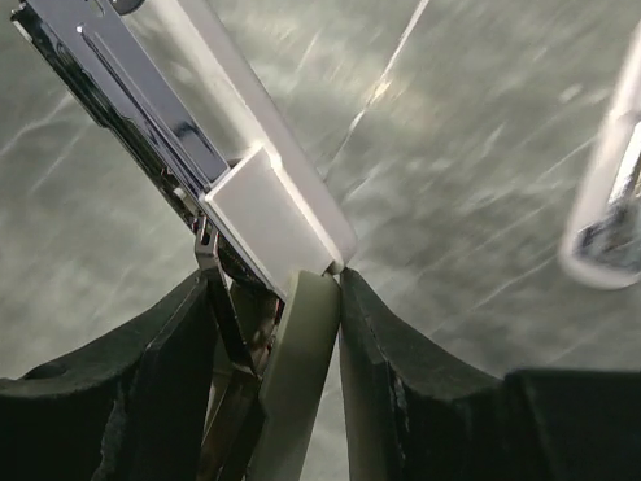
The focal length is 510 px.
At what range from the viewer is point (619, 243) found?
7.61 inches

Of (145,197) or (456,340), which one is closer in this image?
(456,340)

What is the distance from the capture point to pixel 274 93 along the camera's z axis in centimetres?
23.4

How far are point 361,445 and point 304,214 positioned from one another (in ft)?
0.198

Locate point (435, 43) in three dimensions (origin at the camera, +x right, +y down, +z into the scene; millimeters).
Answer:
(48, -83, 214)

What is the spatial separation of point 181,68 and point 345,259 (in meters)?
0.064

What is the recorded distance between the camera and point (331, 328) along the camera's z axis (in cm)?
13.1

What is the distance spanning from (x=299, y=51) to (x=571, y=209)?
0.441 feet

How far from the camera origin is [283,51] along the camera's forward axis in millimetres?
231

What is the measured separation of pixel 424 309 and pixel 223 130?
13.9cm

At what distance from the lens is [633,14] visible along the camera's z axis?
0.194 meters

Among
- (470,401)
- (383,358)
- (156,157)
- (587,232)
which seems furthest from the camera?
(587,232)

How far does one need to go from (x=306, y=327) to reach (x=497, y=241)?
119mm

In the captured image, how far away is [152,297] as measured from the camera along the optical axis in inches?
10.33

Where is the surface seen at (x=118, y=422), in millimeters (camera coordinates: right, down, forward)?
(-25, 22, 63)

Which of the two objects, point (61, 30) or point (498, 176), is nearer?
point (61, 30)

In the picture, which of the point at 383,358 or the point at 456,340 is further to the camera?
the point at 456,340

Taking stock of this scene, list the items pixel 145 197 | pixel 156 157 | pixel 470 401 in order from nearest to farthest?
pixel 470 401 < pixel 156 157 < pixel 145 197

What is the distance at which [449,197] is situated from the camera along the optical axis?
219 mm

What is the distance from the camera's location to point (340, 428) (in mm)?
242

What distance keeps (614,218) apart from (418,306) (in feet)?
0.273

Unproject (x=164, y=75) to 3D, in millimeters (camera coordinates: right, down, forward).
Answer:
(-34, -36, 108)

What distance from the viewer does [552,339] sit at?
214 mm
